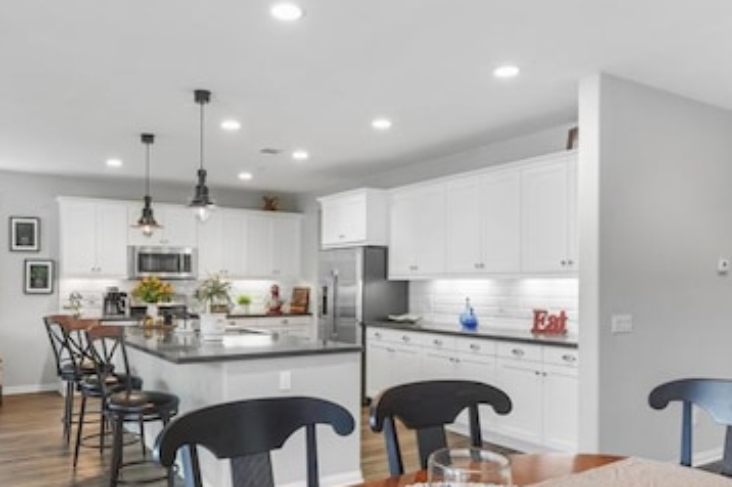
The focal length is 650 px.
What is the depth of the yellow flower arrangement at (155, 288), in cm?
550.6
